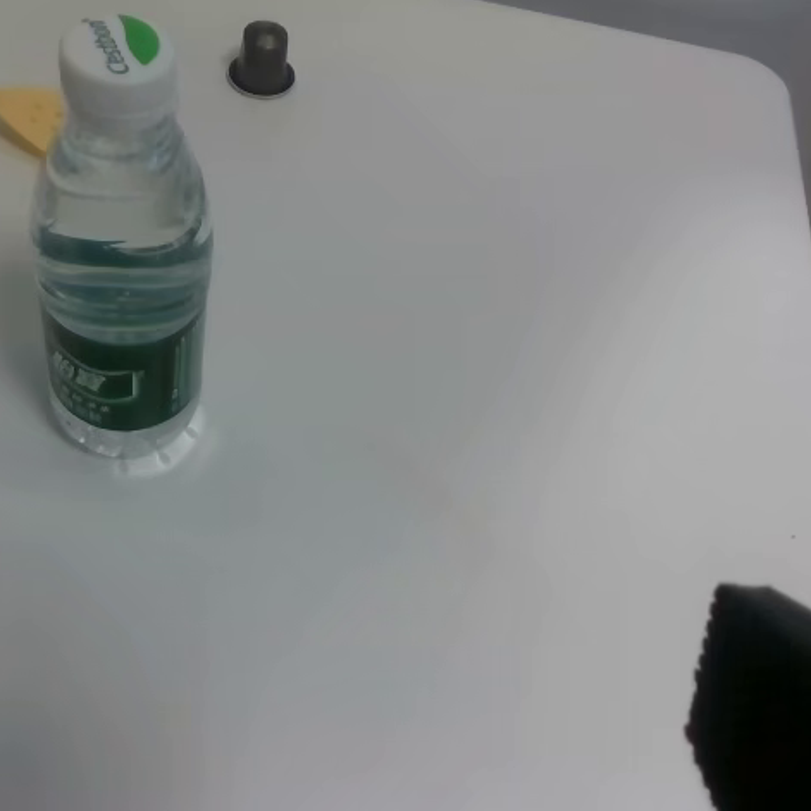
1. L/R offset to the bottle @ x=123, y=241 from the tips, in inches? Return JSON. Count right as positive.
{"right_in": -1.6}
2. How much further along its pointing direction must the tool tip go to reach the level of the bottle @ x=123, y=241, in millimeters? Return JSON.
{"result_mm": 218}
